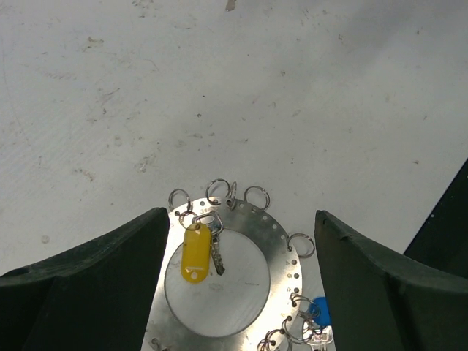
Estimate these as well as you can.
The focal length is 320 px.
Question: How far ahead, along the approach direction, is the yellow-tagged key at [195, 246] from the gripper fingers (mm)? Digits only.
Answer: 40

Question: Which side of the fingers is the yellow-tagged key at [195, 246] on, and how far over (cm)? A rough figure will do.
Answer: left by 4

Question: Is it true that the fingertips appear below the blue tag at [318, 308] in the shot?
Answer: no

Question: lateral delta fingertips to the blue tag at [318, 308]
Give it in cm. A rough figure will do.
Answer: right by 6

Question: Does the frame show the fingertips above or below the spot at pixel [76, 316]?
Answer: above

